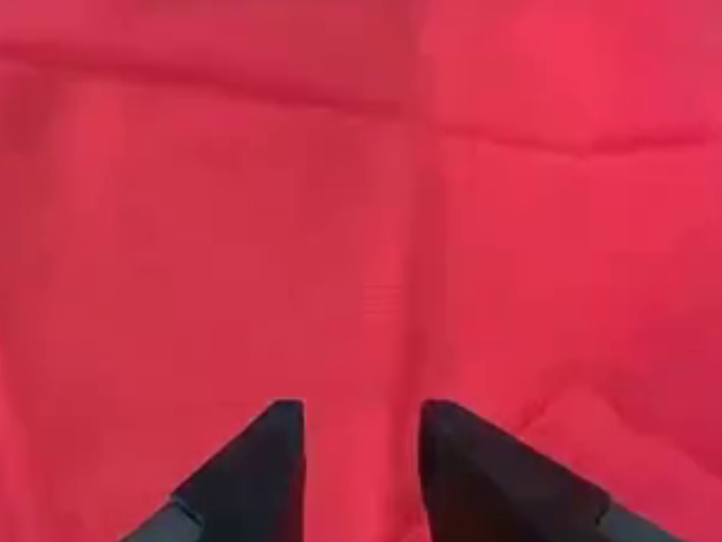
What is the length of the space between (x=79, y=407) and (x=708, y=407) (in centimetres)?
13.9

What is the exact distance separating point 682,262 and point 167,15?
0.454 feet

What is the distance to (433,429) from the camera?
0.327ft

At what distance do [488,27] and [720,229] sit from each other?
77mm

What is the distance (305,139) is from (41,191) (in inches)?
2.41

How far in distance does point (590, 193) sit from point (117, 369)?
119 millimetres

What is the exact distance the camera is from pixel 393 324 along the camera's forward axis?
17.1 cm

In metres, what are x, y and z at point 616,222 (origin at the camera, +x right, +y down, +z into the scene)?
(0.061, -0.012, 0.193)

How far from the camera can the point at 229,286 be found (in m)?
0.166

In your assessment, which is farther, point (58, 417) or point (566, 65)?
point (566, 65)

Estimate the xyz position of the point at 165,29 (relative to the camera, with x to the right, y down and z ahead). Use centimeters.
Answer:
(-4.8, -5.8, 18.5)

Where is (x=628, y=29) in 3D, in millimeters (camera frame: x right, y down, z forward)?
(71, -64, 214)

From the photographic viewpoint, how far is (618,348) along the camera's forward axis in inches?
7.11

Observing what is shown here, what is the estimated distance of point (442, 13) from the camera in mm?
203

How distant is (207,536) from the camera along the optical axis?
6.5cm

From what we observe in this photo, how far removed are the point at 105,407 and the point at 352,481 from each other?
0.173 feet

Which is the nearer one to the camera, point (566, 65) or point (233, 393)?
point (233, 393)

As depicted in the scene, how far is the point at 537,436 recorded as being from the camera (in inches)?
6.56

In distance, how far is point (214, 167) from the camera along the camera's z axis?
0.175m

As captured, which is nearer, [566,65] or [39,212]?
[39,212]

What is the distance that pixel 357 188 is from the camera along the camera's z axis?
181 millimetres
